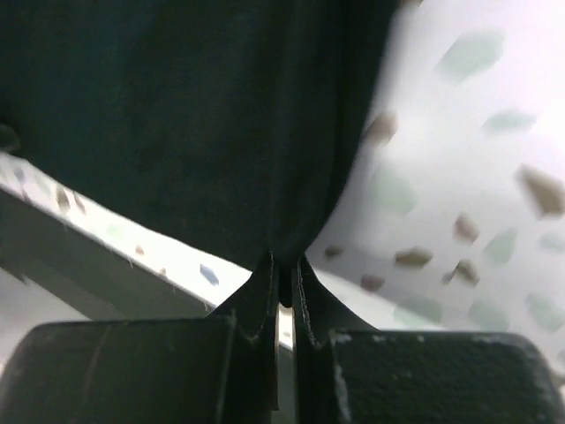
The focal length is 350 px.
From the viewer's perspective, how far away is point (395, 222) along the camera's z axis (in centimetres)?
12.7

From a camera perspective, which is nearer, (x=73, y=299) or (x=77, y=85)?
(x=77, y=85)

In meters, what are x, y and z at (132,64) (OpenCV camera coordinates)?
(-0.066, -0.064, 0.144)

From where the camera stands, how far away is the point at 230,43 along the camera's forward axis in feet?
0.390

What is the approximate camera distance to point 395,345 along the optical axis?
3.2cm

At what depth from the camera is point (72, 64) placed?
16.3 cm

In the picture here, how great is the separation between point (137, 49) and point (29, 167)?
15.9cm

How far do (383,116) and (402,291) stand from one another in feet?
0.235

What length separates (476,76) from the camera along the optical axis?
3.64 inches

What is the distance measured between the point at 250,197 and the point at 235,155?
19 mm

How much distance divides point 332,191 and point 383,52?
0.050 meters

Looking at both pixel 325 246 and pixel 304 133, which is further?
pixel 325 246

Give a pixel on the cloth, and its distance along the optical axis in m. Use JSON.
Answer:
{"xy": [194, 115], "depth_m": 0.142}

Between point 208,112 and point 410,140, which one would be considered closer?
point 410,140

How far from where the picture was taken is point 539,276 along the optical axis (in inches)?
4.38

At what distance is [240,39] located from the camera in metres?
0.117

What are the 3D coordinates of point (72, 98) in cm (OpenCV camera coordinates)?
(-11.0, -6.0, 17.4)

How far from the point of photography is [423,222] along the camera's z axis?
121mm
